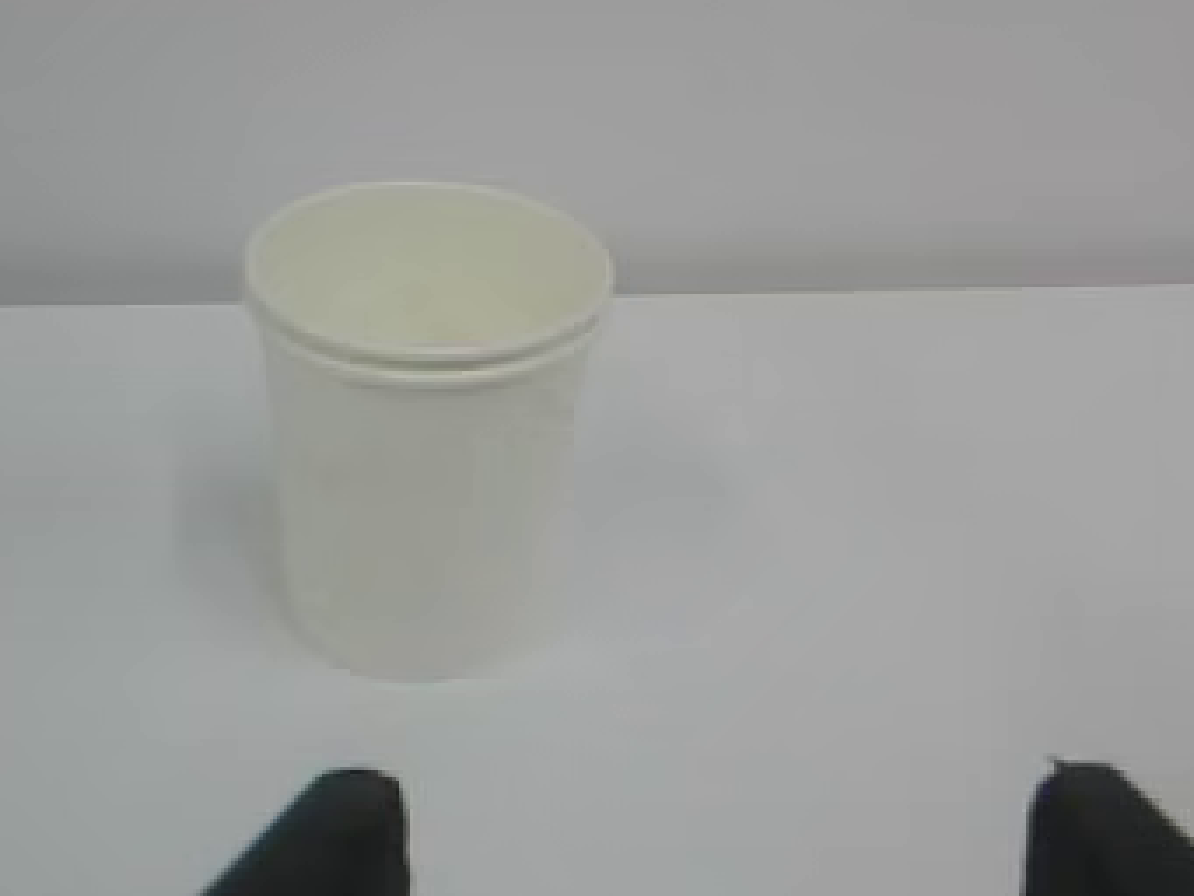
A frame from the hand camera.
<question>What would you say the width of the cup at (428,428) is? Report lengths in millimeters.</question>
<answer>58 mm</answer>
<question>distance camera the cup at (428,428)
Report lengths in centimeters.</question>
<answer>31.6 cm</answer>
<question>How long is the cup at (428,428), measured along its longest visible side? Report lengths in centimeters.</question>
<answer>10.4 cm</answer>
